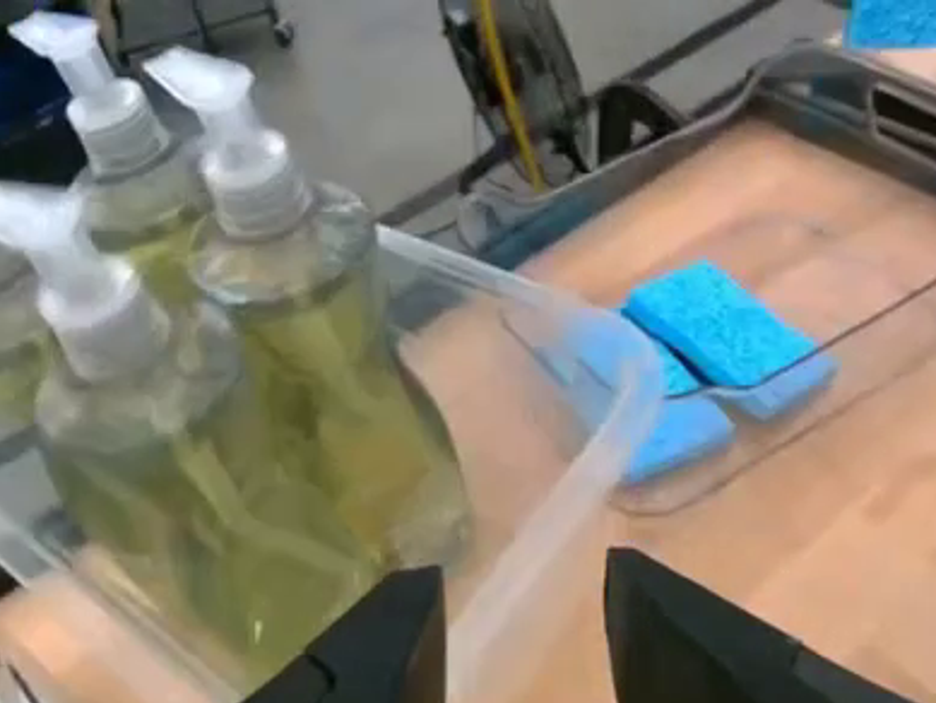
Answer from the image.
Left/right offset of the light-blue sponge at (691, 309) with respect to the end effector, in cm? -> Right by 12.7 cm
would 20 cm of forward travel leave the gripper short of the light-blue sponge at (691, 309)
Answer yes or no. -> Yes
